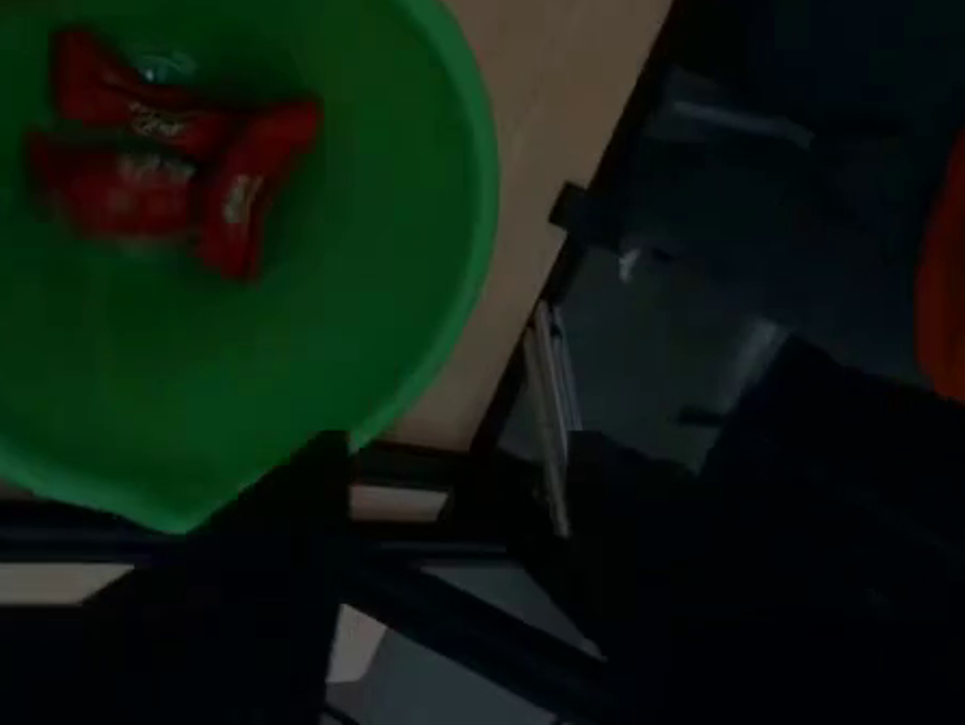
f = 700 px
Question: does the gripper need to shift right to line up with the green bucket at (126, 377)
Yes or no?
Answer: No.

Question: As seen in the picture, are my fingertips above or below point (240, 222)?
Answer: The fingertips appear below point (240, 222) in the picture.

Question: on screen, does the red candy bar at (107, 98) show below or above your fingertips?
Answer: In the photo, the red candy bar at (107, 98) is above the fingertips.

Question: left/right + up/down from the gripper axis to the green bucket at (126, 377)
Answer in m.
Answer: In the gripper frame, pointing the fingers straight at the green bucket at (126, 377) calls for a shift of 0.102 m to the left and 0.036 m down.

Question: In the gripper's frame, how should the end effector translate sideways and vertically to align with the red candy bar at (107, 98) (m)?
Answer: To center the red candy bar at (107, 98) on the tool axis, the gripper moves 0.115 m to the left and 0.052 m up.

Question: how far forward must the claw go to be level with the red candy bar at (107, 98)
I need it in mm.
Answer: About 168 mm.

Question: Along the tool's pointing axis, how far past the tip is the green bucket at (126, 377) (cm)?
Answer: Looks like 12.0 cm.

